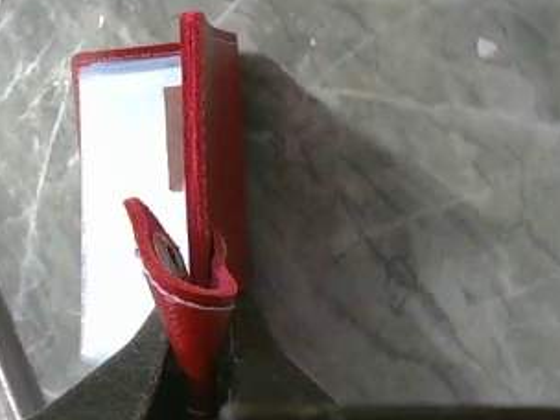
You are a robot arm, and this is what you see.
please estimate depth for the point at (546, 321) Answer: Roughly 142 mm from the viewpoint.
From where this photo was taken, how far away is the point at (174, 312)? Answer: Depth: 109 mm.
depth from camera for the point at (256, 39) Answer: Around 195 mm.
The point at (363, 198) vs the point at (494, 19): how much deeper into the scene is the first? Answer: 29 mm.
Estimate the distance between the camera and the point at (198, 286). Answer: It's 120 mm away.
